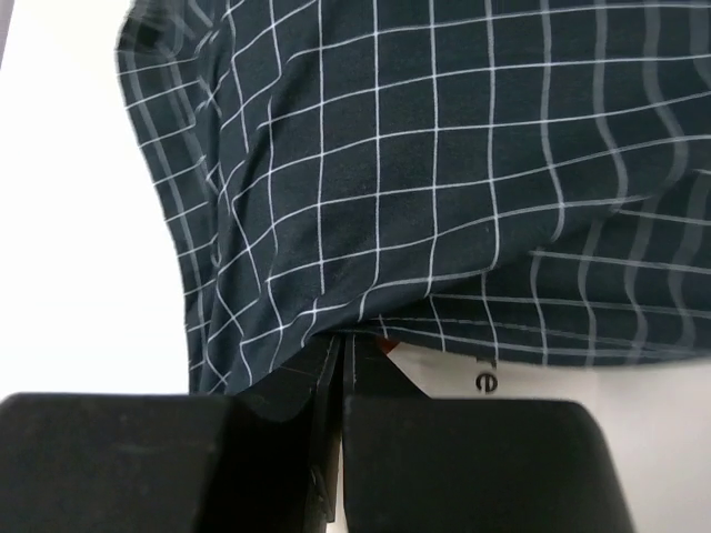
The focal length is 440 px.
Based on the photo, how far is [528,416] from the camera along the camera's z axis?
3.4 centimetres

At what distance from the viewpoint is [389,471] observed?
0.031 m

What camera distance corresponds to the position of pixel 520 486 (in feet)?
0.099

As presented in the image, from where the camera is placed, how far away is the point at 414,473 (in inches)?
1.22

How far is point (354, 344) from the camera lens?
0.109 m

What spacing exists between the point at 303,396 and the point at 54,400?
47 millimetres

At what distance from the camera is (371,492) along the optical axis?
30 mm

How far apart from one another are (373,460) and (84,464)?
2.1cm

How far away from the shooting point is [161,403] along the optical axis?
0.035m

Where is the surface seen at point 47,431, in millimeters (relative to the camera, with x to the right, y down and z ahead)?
(-24, 12, 33)

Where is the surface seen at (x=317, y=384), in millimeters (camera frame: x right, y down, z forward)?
(-9, 23, 84)

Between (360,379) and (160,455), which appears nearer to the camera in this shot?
(160,455)

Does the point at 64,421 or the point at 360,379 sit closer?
the point at 64,421

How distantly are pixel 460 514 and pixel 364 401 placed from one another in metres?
0.011

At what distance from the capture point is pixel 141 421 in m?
0.033

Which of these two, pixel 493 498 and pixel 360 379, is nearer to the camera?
pixel 493 498

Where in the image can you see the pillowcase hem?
(444, 167)
